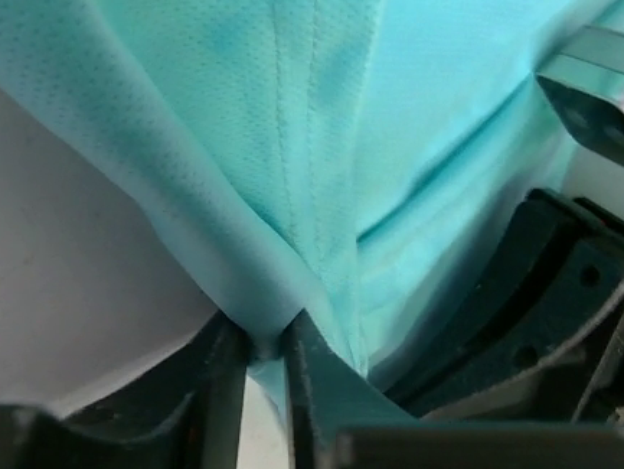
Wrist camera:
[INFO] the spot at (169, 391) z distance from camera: 3 inches
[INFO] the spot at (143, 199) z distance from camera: 4 inches
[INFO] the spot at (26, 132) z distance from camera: 4 inches
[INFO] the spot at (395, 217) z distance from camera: 7 inches
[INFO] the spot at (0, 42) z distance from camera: 3 inches
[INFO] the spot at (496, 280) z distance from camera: 8 inches
